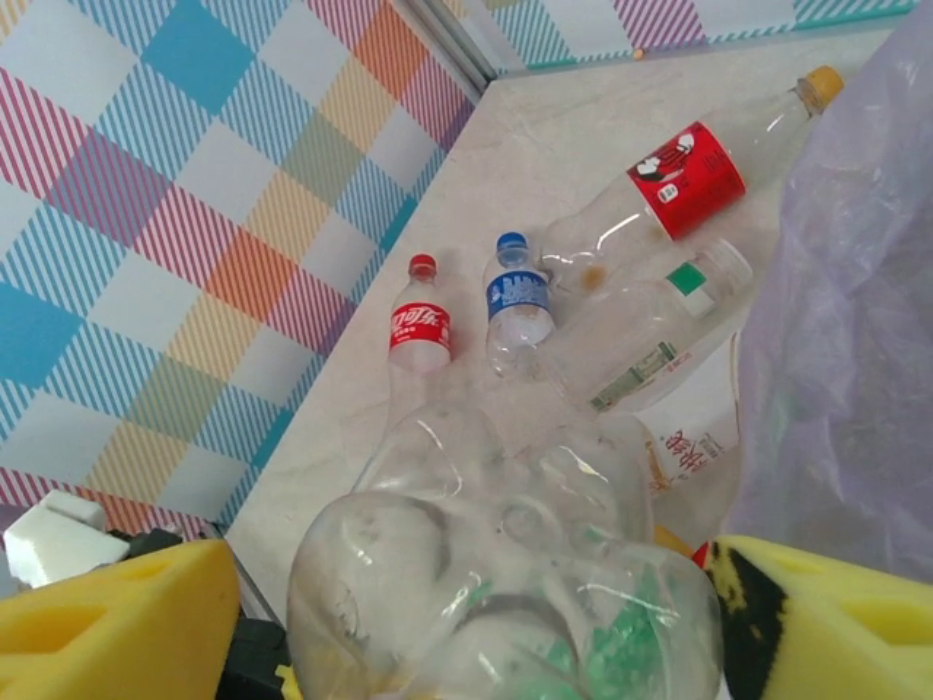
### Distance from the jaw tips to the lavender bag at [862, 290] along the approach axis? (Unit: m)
0.025 meters from the fingertips.

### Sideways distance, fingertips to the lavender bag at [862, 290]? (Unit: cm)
6.8 centimeters to the right or so.

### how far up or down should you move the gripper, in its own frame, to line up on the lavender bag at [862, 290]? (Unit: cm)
The gripper should go 3.9 centimeters up.

